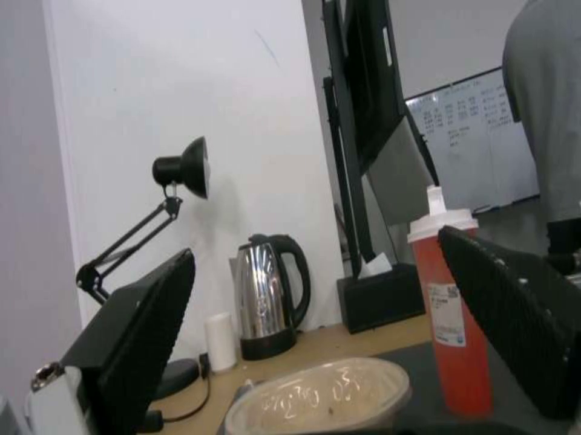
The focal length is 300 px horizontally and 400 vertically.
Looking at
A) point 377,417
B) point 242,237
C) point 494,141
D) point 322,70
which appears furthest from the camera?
point 322,70

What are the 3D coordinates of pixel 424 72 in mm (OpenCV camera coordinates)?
(1319, -1102, 2901)

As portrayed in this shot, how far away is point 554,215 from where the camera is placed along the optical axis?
1.099 metres

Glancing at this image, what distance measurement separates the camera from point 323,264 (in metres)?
0.892

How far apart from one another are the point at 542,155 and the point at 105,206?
5.164 feet

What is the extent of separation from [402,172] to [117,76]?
1574 mm

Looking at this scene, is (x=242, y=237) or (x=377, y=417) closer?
(x=377, y=417)

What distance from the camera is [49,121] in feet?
3.096

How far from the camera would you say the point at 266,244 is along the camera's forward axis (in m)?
0.792

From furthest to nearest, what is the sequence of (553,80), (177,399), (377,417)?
1. (553,80)
2. (177,399)
3. (377,417)

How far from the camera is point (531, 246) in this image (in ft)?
9.398

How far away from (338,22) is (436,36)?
2417 mm

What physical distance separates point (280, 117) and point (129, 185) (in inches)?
20.36

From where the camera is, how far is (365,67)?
3.110 ft

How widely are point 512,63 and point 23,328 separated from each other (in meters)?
1.758

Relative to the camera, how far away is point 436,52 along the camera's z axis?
2895 mm

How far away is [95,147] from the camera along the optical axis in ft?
3.190

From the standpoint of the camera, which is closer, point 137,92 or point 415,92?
point 137,92

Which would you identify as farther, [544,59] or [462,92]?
[462,92]

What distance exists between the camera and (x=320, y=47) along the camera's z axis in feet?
10.527

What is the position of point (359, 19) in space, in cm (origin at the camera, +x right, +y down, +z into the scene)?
(22.2, -49.1, 95.0)

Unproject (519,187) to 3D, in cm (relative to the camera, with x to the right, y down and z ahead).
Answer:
(209.3, -23.7, 269.0)

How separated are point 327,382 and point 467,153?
2.887 metres
